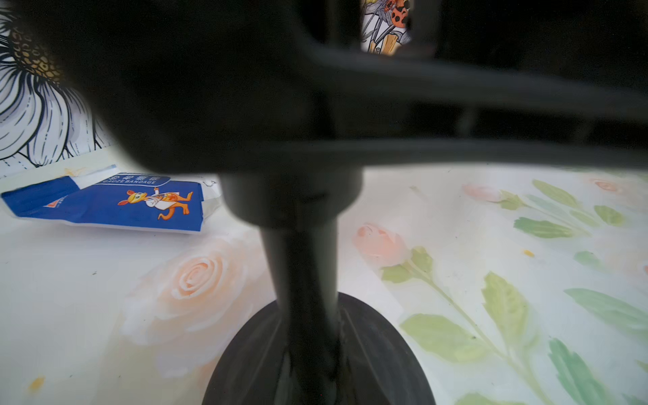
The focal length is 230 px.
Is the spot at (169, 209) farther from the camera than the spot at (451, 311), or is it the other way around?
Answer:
the spot at (169, 209)
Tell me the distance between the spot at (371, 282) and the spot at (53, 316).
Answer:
8.8 inches
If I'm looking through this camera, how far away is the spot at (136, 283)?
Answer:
6.9 inches
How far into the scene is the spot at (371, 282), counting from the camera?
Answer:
6.9 inches
